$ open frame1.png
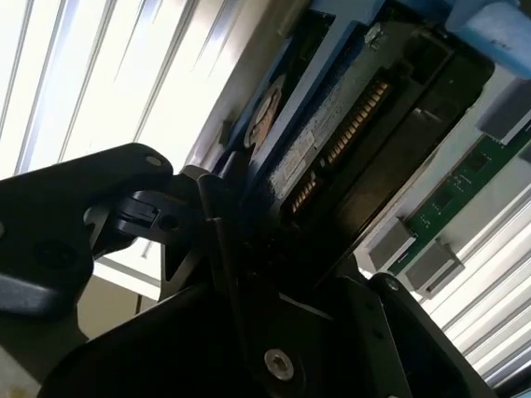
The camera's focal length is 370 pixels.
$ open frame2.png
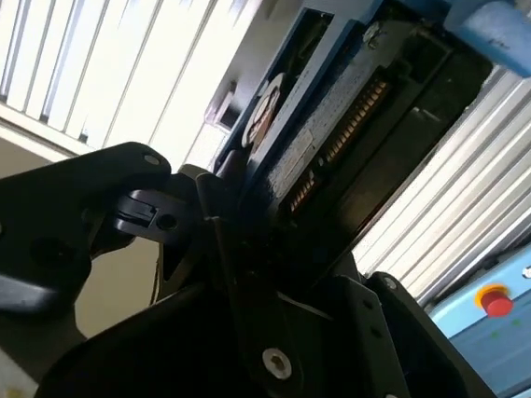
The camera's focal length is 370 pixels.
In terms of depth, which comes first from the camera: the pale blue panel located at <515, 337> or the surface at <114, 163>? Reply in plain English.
The nearer one is the surface at <114, 163>.
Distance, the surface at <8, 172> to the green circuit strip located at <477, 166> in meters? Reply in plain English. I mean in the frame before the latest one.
Close to 0.310 m.
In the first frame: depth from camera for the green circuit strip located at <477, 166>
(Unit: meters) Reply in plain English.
About 0.234 m.
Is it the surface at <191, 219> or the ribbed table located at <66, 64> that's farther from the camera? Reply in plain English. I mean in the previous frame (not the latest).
Looks like the ribbed table located at <66, 64>.
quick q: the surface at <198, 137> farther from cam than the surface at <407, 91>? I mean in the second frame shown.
yes
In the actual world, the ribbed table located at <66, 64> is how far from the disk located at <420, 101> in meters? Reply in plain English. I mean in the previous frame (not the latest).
~0.211 m
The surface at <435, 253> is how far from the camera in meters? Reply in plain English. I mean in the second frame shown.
It's roughly 0.443 m from the lens.
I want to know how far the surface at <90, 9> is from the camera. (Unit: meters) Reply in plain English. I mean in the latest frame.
I'd estimate 0.313 m.
